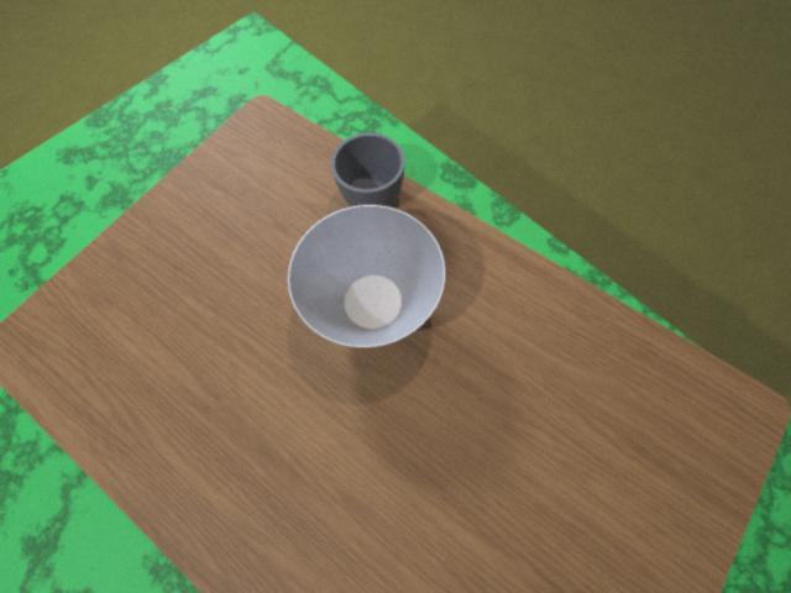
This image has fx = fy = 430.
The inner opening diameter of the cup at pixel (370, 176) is 6.5 centimetres.
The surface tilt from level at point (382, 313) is 0°.
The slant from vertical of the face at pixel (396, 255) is 30°.
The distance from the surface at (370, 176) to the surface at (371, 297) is 14.4 centimetres.
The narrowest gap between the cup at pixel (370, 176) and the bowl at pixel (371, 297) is 2.9 centimetres.
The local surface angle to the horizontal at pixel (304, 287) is 64°.
